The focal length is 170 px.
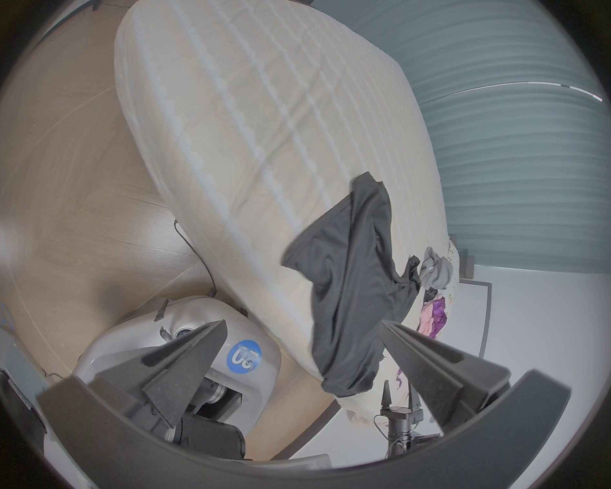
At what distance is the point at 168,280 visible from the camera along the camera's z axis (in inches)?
17.34

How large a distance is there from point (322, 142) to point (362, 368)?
53.3 cm

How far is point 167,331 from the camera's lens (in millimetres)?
249

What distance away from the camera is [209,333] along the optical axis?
7.1 centimetres

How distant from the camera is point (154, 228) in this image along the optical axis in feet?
1.354

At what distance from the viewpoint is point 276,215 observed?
216mm

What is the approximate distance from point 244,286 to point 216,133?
0.210 m

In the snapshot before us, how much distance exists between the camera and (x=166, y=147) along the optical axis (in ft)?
0.480

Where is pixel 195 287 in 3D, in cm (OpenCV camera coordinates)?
(-37.3, 14.5, 49.3)

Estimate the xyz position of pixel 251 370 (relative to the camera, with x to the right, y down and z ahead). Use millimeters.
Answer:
(-138, 325, 354)

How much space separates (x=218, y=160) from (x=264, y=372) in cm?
49.9

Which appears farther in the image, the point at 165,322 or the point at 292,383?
the point at 292,383

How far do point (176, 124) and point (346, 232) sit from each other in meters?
0.295

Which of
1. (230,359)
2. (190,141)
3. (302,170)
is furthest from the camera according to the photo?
(230,359)

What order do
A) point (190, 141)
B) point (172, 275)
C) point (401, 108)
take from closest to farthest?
point (190, 141) < point (172, 275) < point (401, 108)

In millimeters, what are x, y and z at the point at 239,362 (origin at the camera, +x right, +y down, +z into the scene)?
(-159, 286, 336)

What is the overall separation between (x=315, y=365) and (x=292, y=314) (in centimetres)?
17.3

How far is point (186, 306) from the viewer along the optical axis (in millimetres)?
302

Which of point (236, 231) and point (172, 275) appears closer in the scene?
point (236, 231)

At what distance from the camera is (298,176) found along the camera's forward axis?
235mm

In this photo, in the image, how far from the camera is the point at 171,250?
0.448 m

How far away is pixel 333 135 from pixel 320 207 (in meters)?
0.149

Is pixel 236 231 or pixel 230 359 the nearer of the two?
pixel 236 231
